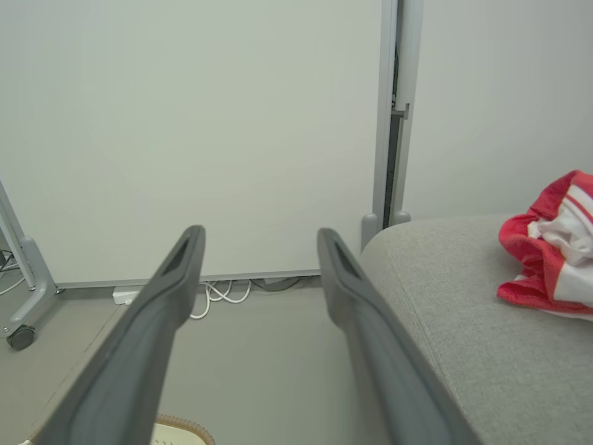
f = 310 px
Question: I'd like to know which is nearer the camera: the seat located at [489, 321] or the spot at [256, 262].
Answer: The seat located at [489, 321] is nearer the lens.

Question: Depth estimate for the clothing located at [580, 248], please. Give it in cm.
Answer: Its depth is about 27.0 centimeters.

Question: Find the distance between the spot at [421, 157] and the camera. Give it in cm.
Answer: I'd say 74.5 centimeters.

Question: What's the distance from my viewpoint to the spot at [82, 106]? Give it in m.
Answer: The depth is 0.643 meters.

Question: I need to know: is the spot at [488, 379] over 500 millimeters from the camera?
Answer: no

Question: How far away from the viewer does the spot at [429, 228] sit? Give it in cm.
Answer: Around 48.6 centimeters.

